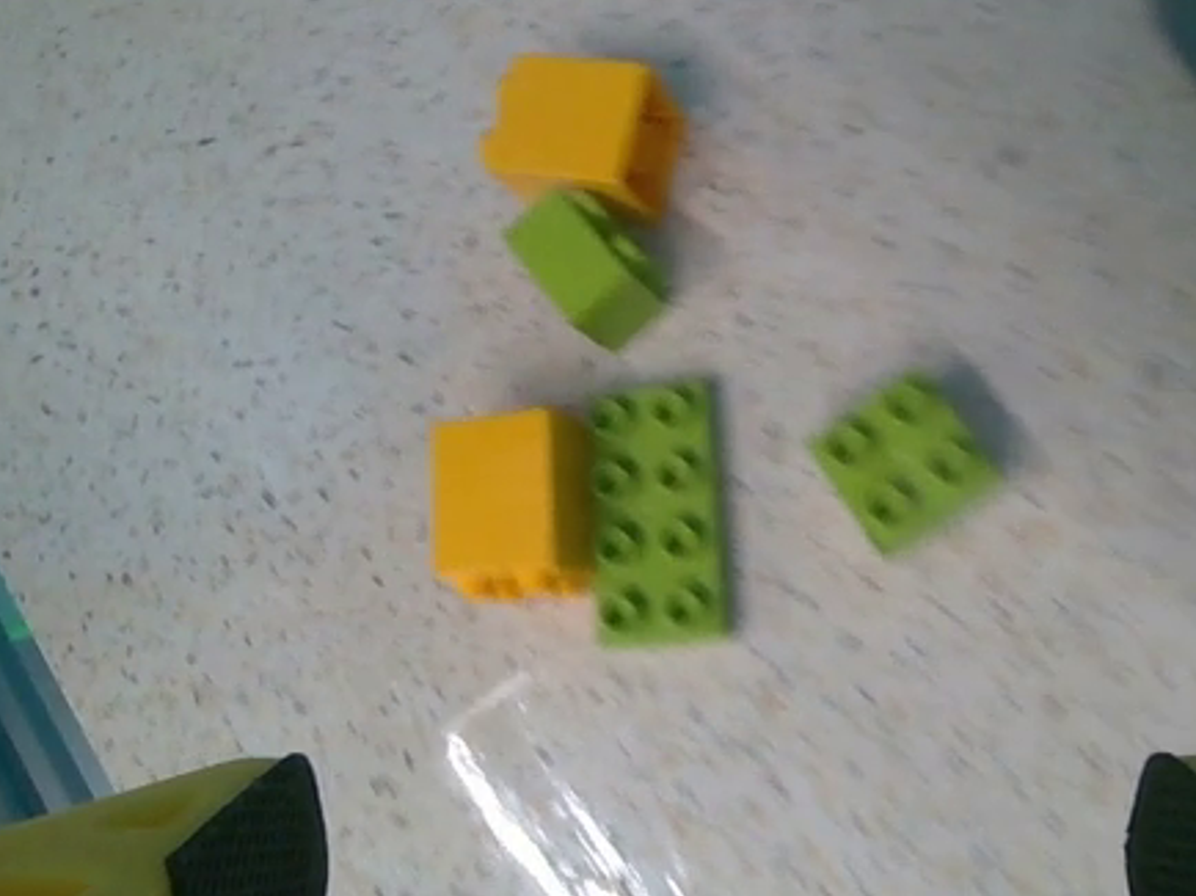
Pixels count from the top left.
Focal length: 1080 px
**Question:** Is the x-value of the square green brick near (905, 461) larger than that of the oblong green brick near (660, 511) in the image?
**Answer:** yes

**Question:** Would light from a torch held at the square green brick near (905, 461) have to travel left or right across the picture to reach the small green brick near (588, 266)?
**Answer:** left

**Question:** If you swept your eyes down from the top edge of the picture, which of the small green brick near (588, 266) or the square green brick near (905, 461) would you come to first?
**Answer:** the small green brick

